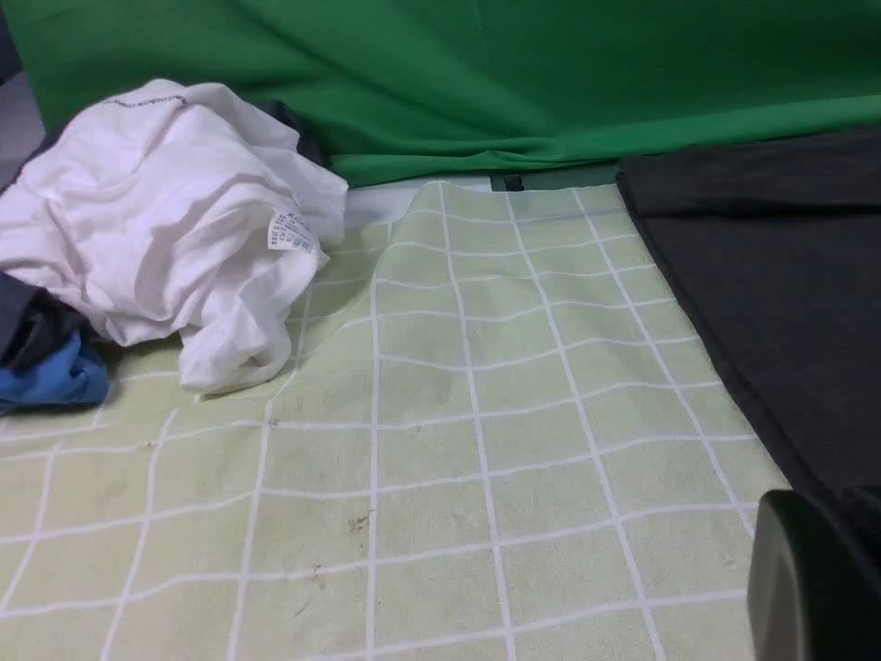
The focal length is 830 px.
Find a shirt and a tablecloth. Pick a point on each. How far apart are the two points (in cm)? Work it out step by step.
Shirt: at (878, 302), depth ≈ 42.2 cm
Tablecloth: at (464, 414), depth ≈ 38.1 cm
Gap across the image ≈ 21.4 cm
Depth gap = 42.2 - 38.1 = 4.1 cm
Distance = sqrt(gap across the image^2 + depth gap^2) = sqrt(21.4^2 + 4.1^2) = 21.8 cm
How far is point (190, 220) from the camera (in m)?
0.430
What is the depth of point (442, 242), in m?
0.514
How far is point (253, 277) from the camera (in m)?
0.437
